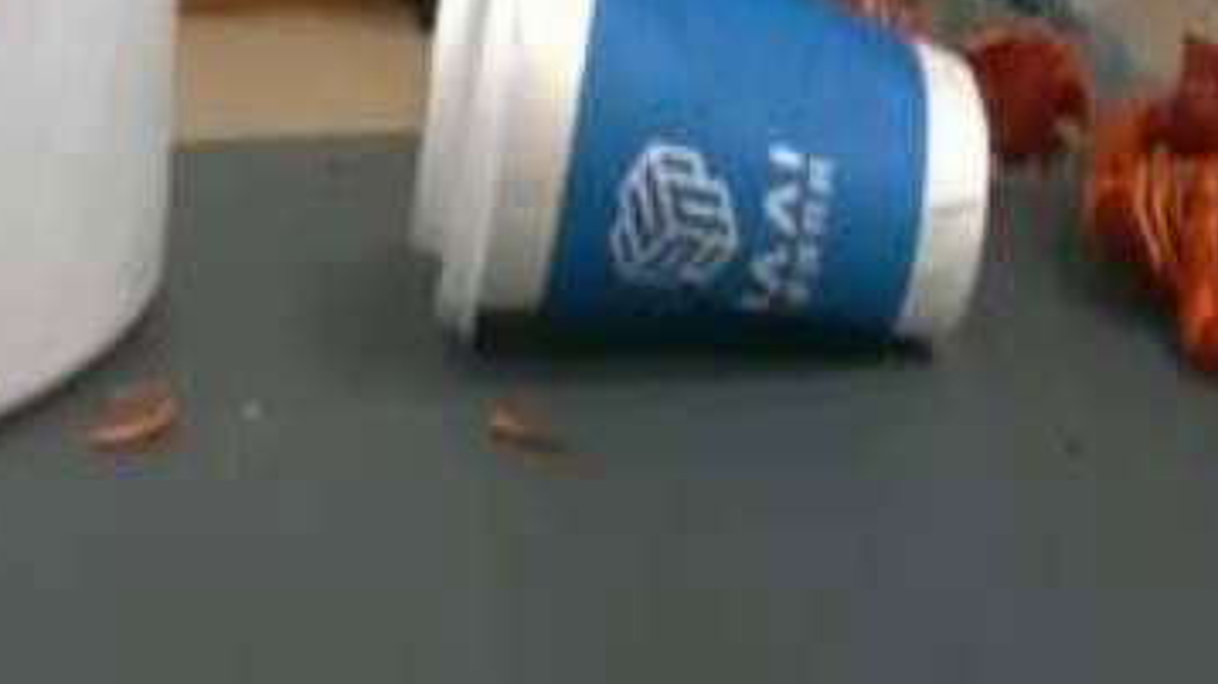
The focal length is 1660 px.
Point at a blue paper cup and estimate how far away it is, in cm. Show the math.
Pixel: (675, 141)
Edges: (433, 78), (987, 148)
Size in pixels = sqrt((987 - 433)^2 + (148 - 78)^2) = 558 px
Actual size: about 12.7 cm
Distance = focal length * actual size / size in pixels = 1660 * 12.7 / 558 = 37.8 cm
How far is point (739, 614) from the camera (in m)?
0.296
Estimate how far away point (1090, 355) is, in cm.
38.7
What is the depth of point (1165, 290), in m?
0.414
